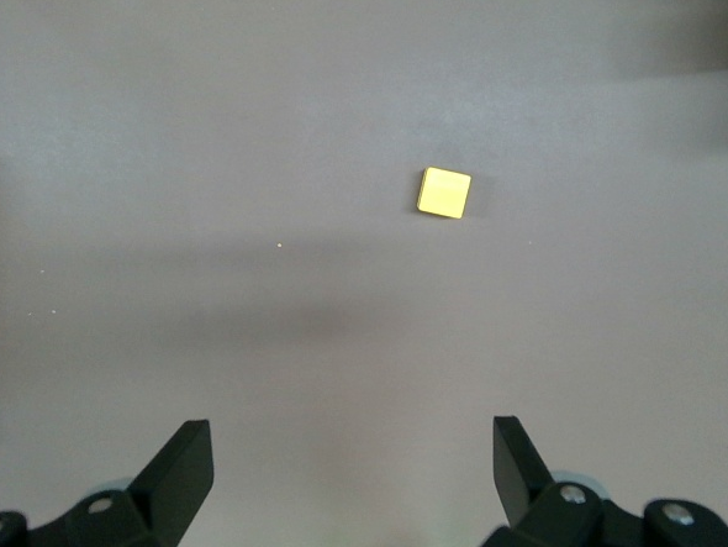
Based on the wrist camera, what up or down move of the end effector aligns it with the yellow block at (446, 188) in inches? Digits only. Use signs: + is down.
-3.5
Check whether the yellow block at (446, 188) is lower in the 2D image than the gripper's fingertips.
no
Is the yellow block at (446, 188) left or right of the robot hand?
right
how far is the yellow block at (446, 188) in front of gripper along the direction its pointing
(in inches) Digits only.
15.6
